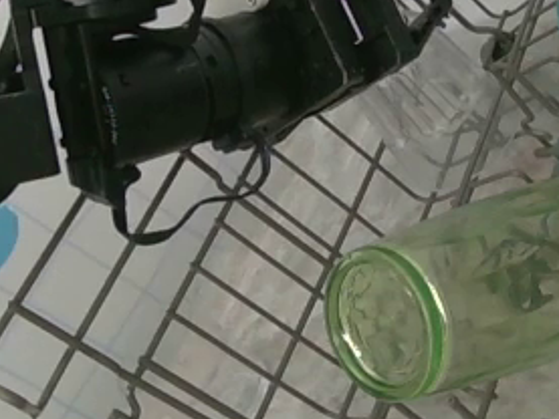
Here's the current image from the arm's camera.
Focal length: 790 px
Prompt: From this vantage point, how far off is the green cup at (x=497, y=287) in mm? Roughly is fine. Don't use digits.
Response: three hundred ten millimetres

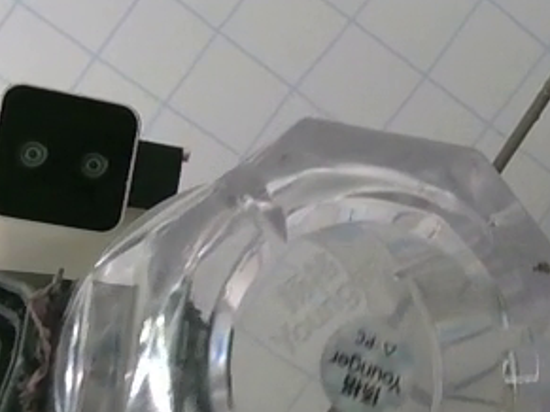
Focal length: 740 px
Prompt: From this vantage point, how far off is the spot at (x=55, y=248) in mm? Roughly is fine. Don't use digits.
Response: two hundred thirty-three millimetres

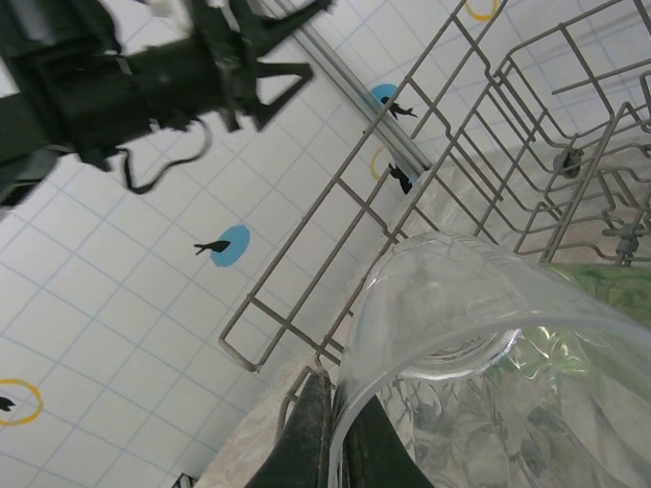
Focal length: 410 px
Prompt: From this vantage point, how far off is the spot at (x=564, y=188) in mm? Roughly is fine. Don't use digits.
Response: four hundred eighty-four millimetres

